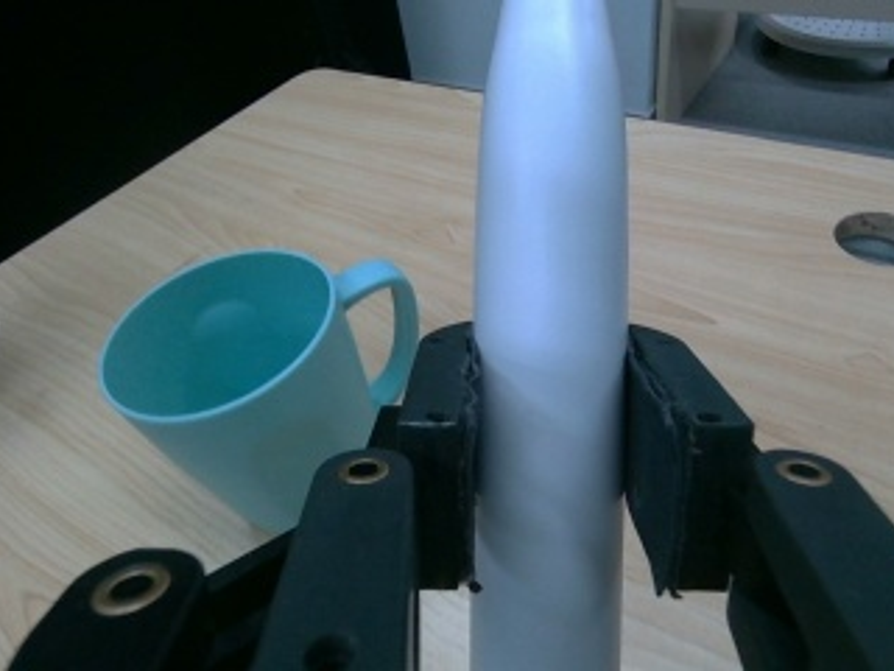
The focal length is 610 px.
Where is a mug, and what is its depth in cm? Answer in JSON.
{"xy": [244, 376], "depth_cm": 27.4}
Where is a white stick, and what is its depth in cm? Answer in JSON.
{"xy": [548, 306], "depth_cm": 8.8}
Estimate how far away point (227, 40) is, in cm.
125.6
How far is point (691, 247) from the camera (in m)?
0.366
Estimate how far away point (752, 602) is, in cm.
7.1
